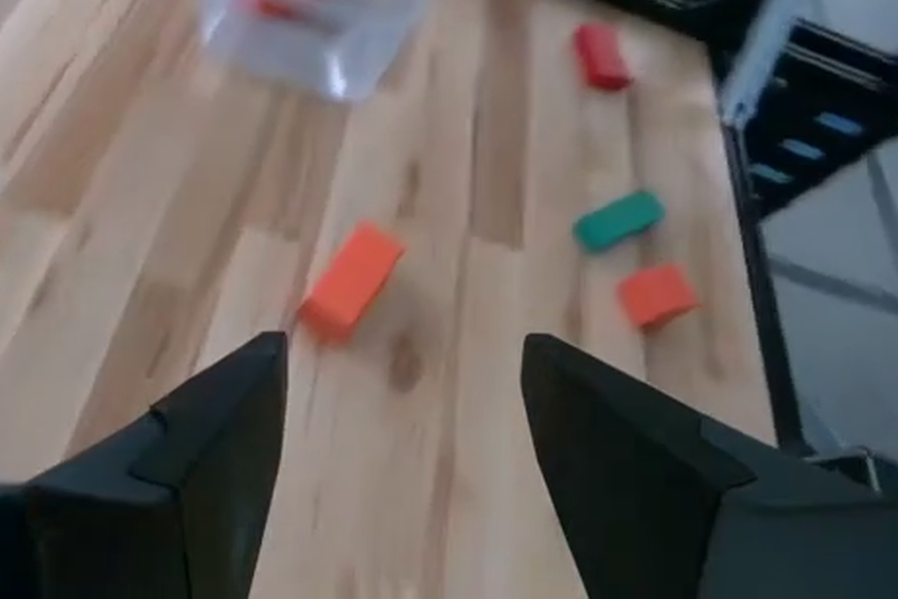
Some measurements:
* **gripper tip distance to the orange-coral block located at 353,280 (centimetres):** 22.5
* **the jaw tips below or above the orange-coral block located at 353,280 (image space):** below
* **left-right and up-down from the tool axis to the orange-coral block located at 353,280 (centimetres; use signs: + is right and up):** (-1.4, -7.0)
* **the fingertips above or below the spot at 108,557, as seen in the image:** above
